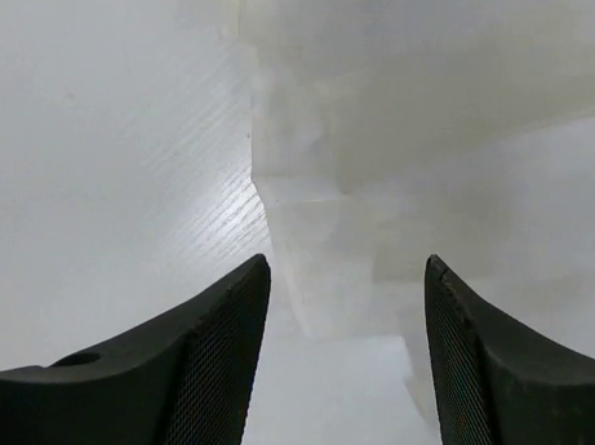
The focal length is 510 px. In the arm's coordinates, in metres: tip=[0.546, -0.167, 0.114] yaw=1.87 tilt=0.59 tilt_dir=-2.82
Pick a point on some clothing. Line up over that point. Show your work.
Clothing: at (467, 45)
Going straight down, the gripper lands at: (356, 181)
Offset right in the image ≈ 0.048 m
Offset up in the image ≈ 0.062 m
Image right, in the arm's axes = (cos(yaw), sin(yaw)) = (cos(1.87), sin(1.87)) = (-0.295, 0.956)
Image up, in the arm's axes = (-sin(yaw), cos(yaw)) = (-0.956, -0.295)
Move = offset right × image right + offset up × image up = 0.048 × (-0.295, 0.956) + 0.062 × (-0.956, -0.295) = (-0.073, 0.028) m
Target = tip + move = (0.546, -0.167) + (-0.073, 0.028) = (0.473, -0.139) m
Distance to move = √((-0.073)² + 0.028²) = 0.078 m
Lined up to begin with (within 0.02 m)? 0.078 ≥ 0.02, so no
